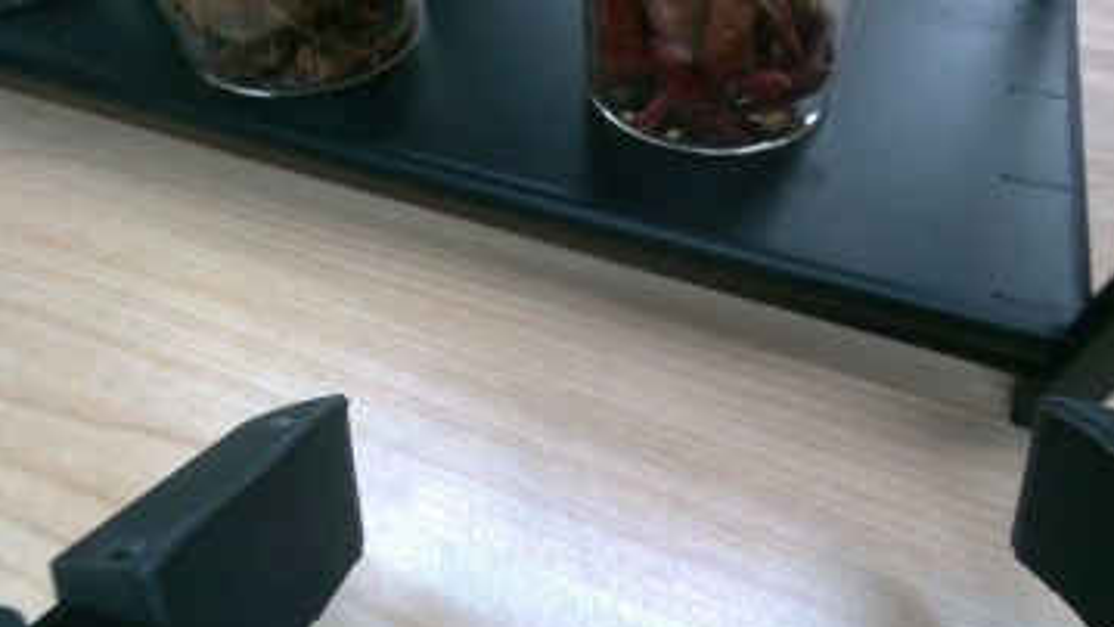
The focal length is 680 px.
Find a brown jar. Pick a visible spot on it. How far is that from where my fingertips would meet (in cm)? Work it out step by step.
Where the fingertips would meet: at (682, 411), depth: about 11.2 cm
Brown jar: at (293, 38), depth: about 16.2 cm
Forward = object depth - fingertip depth = 16.2 - 11.2 = 5.0 cm
Right of the fingertips: about -9.0 cm
Down from the fingertips: about -8.7 cm
Straight-line distance = sqrt(forward^2 + right^2 + down^2) = sqrt(5.0^2 + (-9.0)^2 + (-8.7)^2) = 13.5 cm
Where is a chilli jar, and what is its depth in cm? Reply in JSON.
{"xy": [718, 72], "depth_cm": 14.5}
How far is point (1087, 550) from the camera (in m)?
0.077
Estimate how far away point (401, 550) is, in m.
0.113
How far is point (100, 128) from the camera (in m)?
0.178
